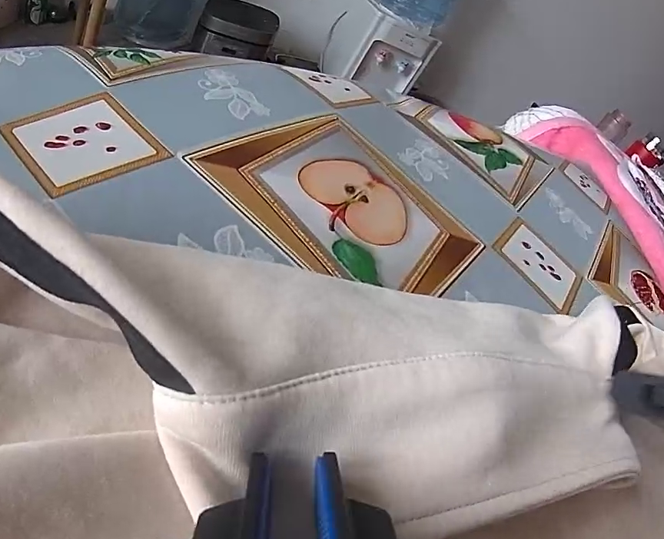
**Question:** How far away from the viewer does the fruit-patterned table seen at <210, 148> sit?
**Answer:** Looks like 23.4 centimeters.

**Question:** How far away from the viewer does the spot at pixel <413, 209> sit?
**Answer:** Looks like 28.2 centimeters.

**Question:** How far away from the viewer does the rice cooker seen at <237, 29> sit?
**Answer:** Looks like 122.2 centimeters.

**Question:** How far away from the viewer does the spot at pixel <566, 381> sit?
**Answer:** Looks like 17.4 centimeters.

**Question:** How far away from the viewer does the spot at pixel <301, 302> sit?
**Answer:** Looks like 14.6 centimeters.

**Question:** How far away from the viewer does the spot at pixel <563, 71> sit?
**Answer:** Looks like 179.7 centimeters.

